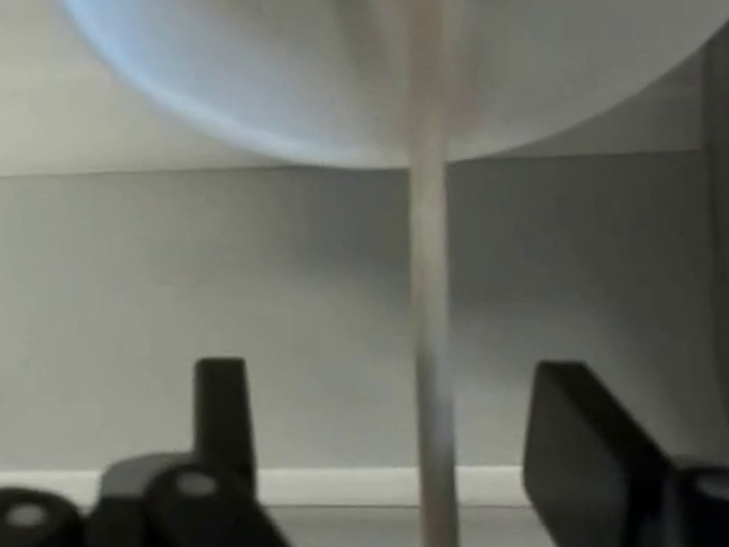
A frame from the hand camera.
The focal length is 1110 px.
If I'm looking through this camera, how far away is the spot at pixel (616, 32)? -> Its depth is about 6.2 inches.
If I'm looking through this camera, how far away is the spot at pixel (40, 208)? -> Its depth is about 13.0 inches.
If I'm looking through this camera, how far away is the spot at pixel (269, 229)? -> Its depth is about 13.0 inches.
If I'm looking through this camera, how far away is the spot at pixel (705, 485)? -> Its depth is about 5.2 inches.
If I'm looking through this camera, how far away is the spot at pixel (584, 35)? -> Its depth is about 6.4 inches.
